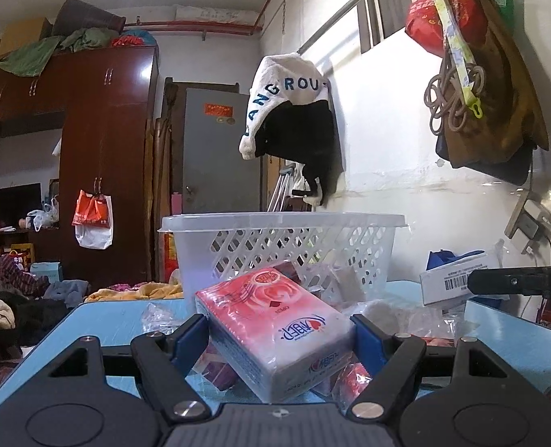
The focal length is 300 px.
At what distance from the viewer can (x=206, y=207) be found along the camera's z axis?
2795mm

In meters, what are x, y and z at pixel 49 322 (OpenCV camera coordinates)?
(-0.849, 0.345, 0.847)

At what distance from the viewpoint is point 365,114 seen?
128.4 centimetres

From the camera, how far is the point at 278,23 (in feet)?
7.83

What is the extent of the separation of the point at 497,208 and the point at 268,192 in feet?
7.83

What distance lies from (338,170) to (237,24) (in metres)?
2.47

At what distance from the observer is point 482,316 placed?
1.064 ft

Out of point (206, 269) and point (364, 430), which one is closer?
point (364, 430)

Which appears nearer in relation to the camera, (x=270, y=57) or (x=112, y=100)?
(x=270, y=57)

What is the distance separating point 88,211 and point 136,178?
48.4 centimetres

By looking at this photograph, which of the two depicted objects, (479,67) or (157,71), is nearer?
(479,67)

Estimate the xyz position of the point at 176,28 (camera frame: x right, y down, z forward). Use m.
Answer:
(-1.071, -2.160, 2.667)

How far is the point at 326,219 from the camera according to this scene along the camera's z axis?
302 millimetres

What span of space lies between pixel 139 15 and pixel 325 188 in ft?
9.44

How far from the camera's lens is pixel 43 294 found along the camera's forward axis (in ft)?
3.69

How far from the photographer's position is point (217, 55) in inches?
114.70

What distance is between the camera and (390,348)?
103mm

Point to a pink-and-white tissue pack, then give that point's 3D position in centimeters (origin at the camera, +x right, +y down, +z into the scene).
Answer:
(274, 328), at (-0.1, 4.4, 12.2)
